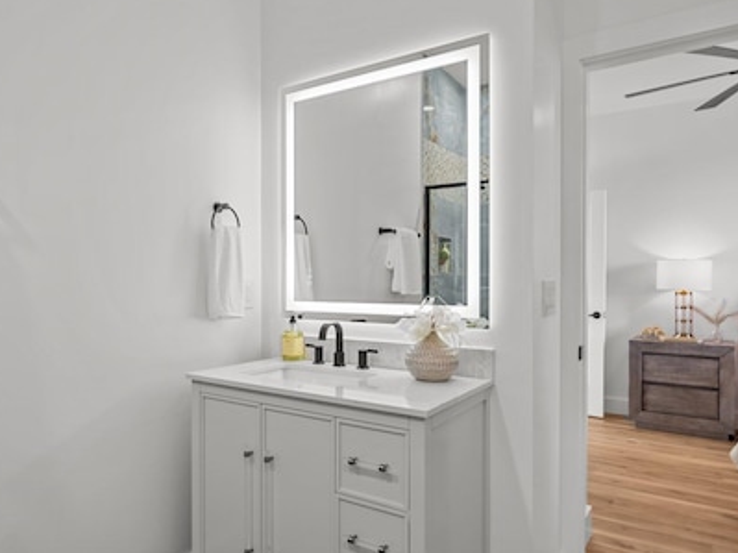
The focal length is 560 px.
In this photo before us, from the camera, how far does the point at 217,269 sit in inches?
85.3

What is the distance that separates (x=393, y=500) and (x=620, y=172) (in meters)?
4.75

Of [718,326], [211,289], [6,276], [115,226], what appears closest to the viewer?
[6,276]

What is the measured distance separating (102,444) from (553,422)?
162 cm

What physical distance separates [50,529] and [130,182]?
1.16 meters

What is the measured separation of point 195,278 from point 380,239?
0.79 meters

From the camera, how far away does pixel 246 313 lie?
2456mm

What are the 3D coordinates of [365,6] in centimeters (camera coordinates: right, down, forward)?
(-3, -109, 229)

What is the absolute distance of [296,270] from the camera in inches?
98.9

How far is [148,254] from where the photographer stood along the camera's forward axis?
196cm

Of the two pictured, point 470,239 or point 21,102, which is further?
point 470,239

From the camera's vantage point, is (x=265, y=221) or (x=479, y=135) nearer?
(x=479, y=135)

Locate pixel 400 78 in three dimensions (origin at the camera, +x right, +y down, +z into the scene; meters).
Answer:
(0.11, -0.79, 2.29)

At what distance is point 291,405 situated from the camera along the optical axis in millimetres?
1745

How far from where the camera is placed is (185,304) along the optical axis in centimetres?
212

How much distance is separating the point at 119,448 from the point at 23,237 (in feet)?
2.58

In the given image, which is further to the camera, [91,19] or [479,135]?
[479,135]

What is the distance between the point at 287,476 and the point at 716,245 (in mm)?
4702

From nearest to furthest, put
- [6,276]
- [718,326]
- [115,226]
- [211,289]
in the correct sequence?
[6,276], [115,226], [211,289], [718,326]

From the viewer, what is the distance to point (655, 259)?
5.39m

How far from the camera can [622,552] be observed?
2662 millimetres

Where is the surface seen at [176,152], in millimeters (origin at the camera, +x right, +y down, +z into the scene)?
(-742, -475, 2073)

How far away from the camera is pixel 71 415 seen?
170cm
